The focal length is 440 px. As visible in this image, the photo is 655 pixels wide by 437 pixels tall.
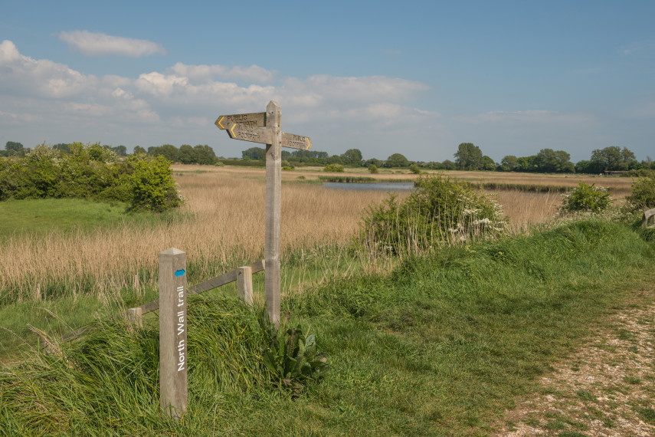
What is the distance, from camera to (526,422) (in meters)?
3.61

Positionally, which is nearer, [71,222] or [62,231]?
[62,231]

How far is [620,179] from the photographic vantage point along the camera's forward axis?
49.8m

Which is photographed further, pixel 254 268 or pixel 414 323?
pixel 414 323

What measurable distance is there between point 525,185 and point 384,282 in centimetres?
4230

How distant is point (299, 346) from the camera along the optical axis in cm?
411

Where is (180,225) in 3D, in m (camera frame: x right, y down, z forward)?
(-5.09, 0.25, 15.21)

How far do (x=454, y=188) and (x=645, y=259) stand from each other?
427 cm

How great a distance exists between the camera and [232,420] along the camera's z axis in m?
3.43

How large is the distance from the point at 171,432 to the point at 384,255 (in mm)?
6958

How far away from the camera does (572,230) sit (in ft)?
33.4

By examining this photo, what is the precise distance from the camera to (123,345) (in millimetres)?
3502

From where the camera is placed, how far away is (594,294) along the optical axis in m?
7.20

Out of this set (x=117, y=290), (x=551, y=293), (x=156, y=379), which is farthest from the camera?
(x=117, y=290)

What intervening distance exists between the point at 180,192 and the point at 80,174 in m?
5.39

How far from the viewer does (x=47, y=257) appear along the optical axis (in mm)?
10102

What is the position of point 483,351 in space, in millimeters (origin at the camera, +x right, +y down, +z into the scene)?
(1801, 1532, 5070)

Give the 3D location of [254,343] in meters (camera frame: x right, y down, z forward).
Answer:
(-0.66, 1.14, 4.02)

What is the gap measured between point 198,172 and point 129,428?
185ft

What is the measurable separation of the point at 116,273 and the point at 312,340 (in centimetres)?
761

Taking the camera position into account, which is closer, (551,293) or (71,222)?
(551,293)

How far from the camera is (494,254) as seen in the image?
8664 mm

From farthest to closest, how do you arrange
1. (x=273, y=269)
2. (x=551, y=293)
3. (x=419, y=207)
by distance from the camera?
(x=419, y=207) > (x=551, y=293) > (x=273, y=269)
